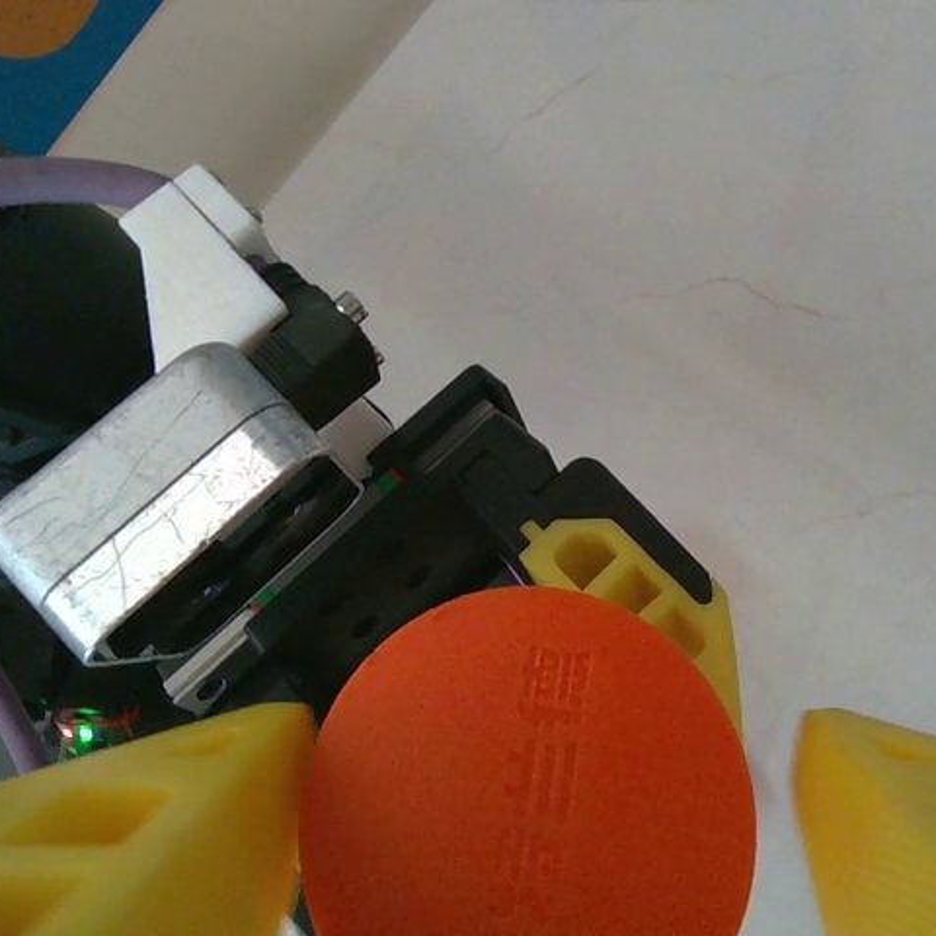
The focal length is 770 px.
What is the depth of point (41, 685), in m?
0.51
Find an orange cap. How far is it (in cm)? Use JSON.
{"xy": [529, 771], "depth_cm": 7.9}
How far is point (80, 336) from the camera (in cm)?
17.4
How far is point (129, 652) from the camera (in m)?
0.11
